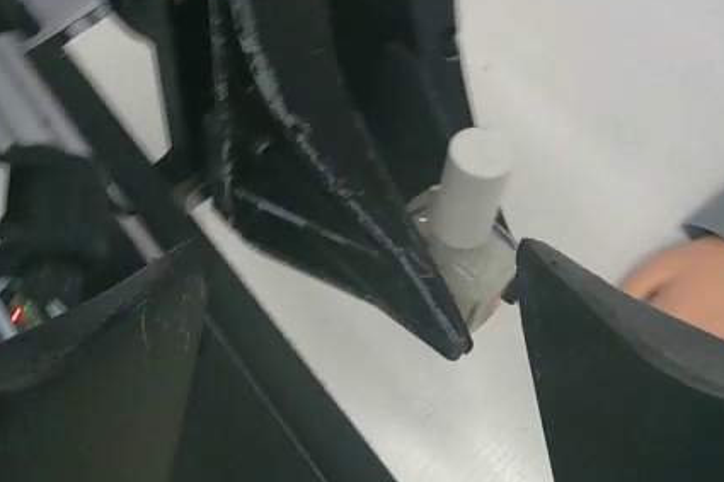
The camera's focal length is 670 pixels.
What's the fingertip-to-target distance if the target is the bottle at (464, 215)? around 0.029 m
